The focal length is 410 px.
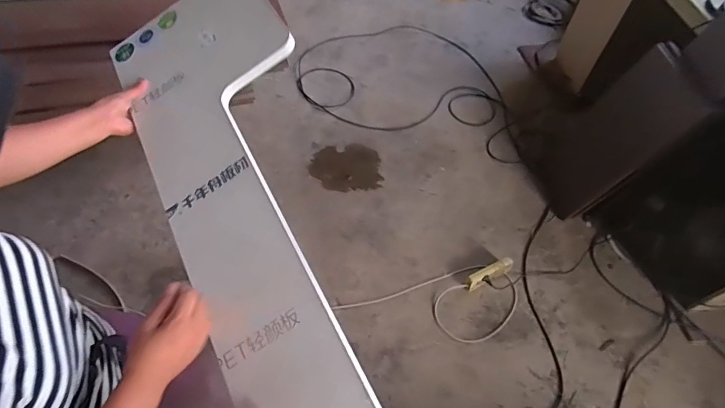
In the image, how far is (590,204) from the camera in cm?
198.8

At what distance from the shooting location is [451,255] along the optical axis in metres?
1.810

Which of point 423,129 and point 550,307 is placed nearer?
point 550,307

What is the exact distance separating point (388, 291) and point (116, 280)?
106.9cm

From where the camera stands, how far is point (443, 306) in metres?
1.652

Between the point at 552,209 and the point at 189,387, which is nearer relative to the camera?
the point at 189,387

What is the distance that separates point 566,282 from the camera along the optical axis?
5.848 ft

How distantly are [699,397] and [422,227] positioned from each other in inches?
47.30

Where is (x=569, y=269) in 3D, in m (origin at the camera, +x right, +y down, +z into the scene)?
(0.913, 0.289, 1.825)

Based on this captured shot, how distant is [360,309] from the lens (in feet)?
5.483

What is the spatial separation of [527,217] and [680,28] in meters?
1.097

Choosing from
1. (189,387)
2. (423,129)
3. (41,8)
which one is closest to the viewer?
(189,387)

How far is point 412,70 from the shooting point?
2.702 m

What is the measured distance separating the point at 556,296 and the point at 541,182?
0.637 m

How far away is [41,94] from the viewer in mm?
1632

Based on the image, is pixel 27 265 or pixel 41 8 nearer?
pixel 27 265

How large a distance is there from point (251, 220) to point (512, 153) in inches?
74.79

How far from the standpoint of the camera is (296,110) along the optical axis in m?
2.341

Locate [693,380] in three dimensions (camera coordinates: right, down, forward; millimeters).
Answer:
(1265, 676, 1585)

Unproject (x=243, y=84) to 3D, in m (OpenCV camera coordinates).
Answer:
(-0.231, -0.233, 0.807)

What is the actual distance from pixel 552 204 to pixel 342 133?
3.844ft

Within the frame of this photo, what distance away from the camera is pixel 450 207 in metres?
2.001

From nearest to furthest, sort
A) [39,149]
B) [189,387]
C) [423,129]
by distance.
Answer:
[39,149], [189,387], [423,129]
